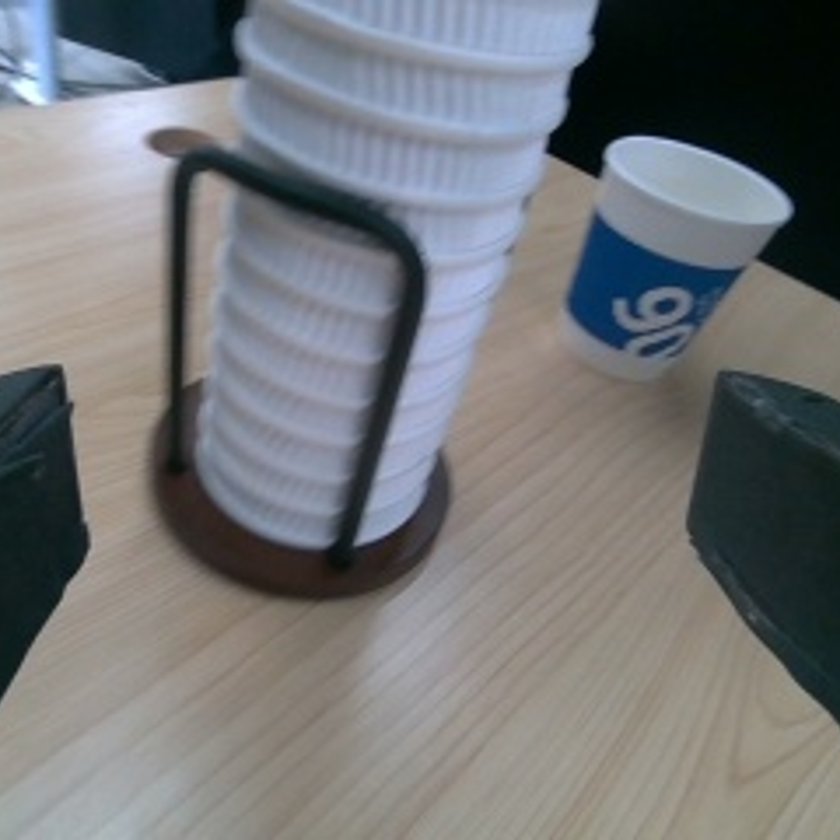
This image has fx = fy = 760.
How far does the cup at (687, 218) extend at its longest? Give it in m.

Maybe 0.107 metres.

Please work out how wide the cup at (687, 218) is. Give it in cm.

Something like 6.5 centimetres.

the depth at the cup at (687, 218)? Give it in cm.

Roughly 29.8 centimetres from the viewpoint.

